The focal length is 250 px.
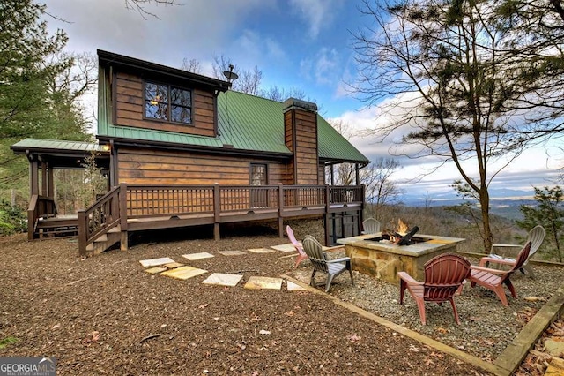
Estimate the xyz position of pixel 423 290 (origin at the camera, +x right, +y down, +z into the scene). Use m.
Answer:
(1.83, 1.33, 3.25)

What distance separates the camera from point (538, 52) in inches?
156

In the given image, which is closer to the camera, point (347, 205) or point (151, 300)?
point (151, 300)

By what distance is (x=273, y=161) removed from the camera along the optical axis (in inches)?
451

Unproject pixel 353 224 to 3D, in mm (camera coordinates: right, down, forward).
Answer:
(3717, 1893, 13016)

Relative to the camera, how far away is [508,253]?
11500 mm

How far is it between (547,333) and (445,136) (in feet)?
19.2

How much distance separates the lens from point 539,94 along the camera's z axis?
13.8 ft

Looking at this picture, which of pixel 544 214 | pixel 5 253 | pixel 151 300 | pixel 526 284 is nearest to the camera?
pixel 151 300

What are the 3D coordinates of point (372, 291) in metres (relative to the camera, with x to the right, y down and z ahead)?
(1.50, 1.72, 4.18)

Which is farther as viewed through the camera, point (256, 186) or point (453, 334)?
point (256, 186)

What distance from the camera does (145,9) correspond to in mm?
3051

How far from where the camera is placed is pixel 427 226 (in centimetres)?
2131

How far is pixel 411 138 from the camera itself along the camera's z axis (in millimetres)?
7812

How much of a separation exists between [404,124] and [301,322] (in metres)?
6.92

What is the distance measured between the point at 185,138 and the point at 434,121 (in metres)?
8.14

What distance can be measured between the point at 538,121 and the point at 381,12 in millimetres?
4991

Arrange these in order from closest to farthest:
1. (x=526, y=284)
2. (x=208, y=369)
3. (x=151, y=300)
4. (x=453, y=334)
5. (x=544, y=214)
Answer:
(x=208, y=369)
(x=453, y=334)
(x=151, y=300)
(x=526, y=284)
(x=544, y=214)

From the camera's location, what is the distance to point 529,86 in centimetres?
409

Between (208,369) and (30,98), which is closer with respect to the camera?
(208,369)

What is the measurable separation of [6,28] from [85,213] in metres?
3.58

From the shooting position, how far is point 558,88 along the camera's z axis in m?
4.03

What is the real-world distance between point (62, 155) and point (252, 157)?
671 cm
